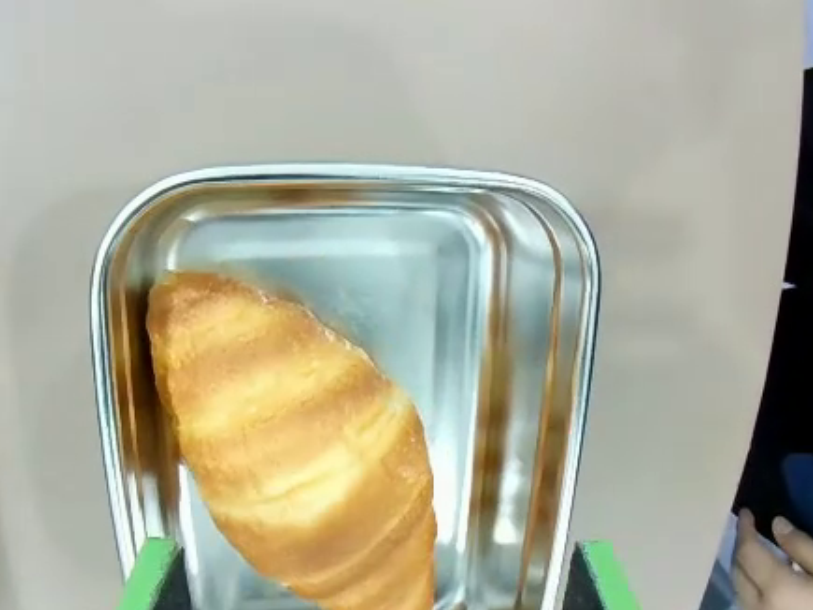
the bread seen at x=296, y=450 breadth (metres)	0.06
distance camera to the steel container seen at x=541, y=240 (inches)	7
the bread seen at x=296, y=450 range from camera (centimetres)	18
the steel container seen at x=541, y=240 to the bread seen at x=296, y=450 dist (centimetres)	9
